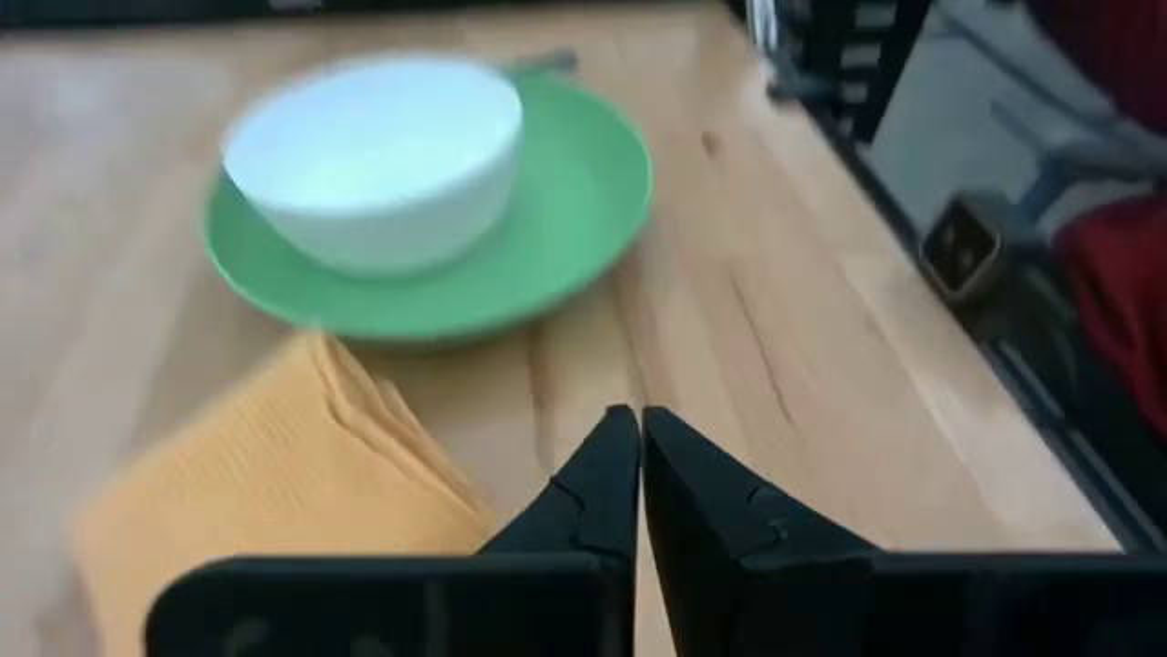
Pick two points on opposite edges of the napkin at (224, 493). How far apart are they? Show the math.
Actual size ≈ 12.7 cm
Edges: (73, 540), (423, 432)
Size in the image = √((423 − 73)² + (540 − 432)²) = 366 px
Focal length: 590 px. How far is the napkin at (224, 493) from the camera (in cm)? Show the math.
Depth = focal length × actual size / size in the image = 590 × 12.7 / 366 = 20.5 cm
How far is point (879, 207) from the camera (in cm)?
38.8
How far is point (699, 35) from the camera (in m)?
0.557
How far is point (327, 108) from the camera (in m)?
0.351
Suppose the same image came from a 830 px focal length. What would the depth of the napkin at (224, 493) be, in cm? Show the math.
Depth = focal length × actual size / size in the image = 830 × 12.7 / 366 = 28.8 cm
